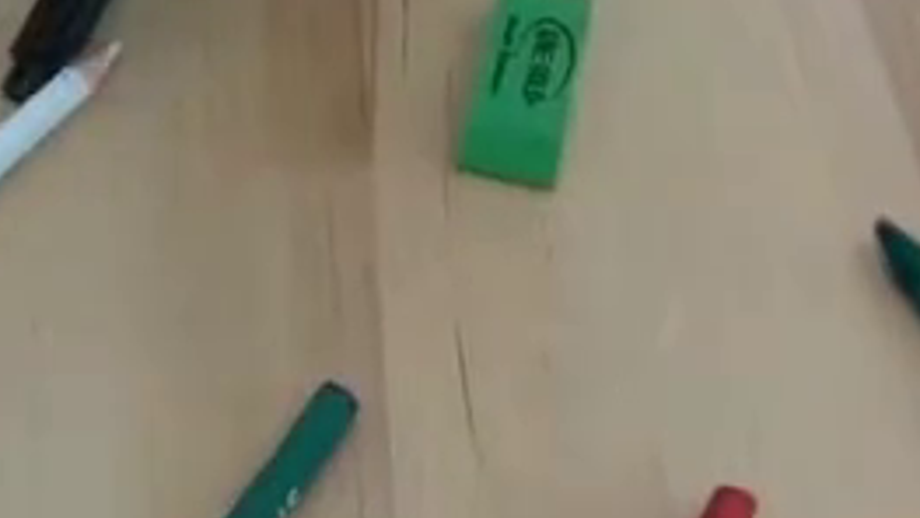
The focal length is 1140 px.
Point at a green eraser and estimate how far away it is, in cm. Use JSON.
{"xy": [540, 19], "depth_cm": 23.7}
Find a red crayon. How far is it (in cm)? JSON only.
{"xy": [729, 516], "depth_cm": 18.7}
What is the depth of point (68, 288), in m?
0.21
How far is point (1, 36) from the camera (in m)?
0.24
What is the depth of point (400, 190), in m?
0.22
